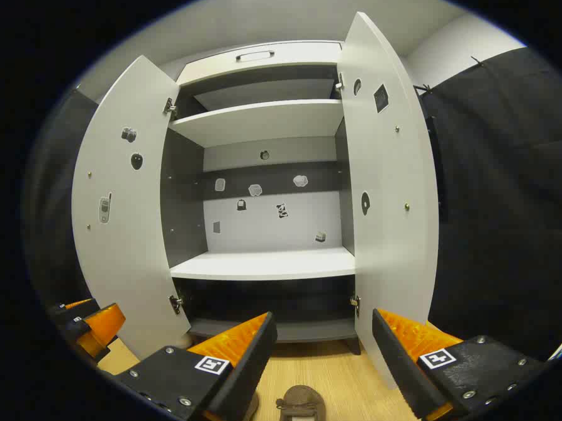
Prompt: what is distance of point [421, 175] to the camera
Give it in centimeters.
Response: 15.3 cm

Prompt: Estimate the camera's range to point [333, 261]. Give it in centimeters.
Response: 49.2 cm

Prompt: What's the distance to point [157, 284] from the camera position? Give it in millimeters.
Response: 391 mm

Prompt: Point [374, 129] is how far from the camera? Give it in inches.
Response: 10.0 in

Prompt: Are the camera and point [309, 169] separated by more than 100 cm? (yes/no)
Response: No

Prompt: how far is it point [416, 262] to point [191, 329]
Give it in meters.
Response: 0.594 m

